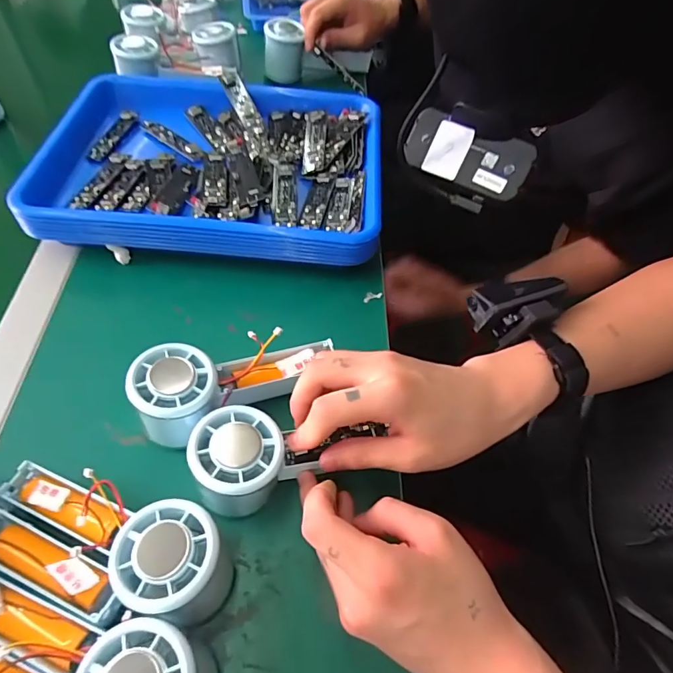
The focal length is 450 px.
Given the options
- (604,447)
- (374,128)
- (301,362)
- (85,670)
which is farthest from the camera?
(374,128)

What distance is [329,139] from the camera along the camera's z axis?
49.7cm

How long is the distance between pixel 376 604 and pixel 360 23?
0.69m

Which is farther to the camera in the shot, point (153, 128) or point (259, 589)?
point (153, 128)

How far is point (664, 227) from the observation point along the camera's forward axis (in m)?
0.54

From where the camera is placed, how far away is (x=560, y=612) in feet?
1.23

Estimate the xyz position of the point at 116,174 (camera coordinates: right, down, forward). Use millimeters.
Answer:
(-224, -164, 456)

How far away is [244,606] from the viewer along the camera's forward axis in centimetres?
26.9

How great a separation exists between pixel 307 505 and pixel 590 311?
26.4cm

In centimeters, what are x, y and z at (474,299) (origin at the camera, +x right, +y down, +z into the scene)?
(10.2, -2.7, 34.5)

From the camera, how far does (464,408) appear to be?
27.8cm

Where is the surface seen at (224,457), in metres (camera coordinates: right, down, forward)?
(-0.067, 0.072, 0.262)

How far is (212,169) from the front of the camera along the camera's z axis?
45.4 centimetres

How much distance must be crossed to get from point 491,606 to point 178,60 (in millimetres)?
689

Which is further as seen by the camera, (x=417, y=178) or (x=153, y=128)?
(x=153, y=128)

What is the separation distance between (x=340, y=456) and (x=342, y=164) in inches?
12.90

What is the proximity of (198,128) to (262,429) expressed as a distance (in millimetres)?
400

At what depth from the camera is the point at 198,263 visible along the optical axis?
42.6 centimetres

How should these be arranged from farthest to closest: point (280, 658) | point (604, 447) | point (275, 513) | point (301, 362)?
point (604, 447) → point (301, 362) → point (275, 513) → point (280, 658)

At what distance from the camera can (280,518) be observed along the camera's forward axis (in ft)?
0.99

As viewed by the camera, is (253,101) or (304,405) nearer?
(304,405)

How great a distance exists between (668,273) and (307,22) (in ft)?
1.69

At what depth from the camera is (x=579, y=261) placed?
2.188 ft
